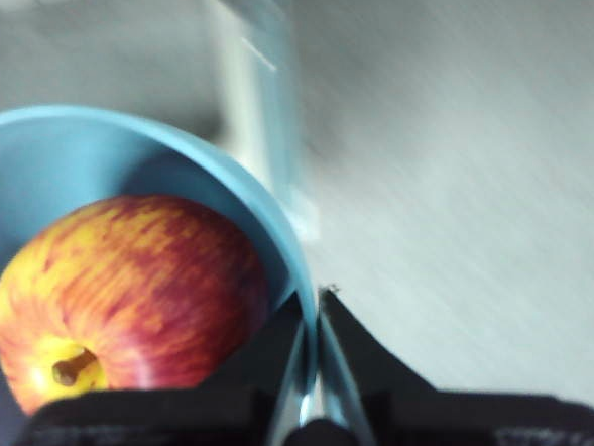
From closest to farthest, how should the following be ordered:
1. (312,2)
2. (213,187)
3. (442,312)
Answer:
(213,187) → (312,2) → (442,312)

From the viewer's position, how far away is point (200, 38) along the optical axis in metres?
0.27

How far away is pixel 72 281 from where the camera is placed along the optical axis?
0.377 ft

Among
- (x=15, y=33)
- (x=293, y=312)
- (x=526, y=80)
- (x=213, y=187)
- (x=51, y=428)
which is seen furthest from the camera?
(x=15, y=33)

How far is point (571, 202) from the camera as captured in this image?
229mm

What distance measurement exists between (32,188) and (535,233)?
0.23m

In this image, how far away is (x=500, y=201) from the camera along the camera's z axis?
23.9 cm

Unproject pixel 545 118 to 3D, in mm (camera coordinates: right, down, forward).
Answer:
(124, -52, 223)

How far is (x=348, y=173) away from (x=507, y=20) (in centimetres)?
11.0

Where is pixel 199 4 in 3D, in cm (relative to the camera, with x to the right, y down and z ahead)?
(-5.6, -12.5, 26.0)

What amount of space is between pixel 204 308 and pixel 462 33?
191 mm

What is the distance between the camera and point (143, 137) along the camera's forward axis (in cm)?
13.9

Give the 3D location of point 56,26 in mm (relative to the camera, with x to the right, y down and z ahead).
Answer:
(-150, -123, 290)

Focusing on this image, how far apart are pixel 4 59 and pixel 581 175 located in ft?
1.17

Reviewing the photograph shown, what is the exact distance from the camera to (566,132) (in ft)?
0.73

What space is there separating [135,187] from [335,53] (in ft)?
0.47

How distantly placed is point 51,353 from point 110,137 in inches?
2.46

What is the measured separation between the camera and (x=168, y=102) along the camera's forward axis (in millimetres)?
281

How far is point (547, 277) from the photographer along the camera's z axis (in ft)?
0.79

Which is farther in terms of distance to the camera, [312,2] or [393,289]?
[393,289]

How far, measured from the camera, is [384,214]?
0.26m

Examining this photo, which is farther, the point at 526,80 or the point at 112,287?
the point at 526,80

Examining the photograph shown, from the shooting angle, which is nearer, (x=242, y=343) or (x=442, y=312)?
(x=242, y=343)
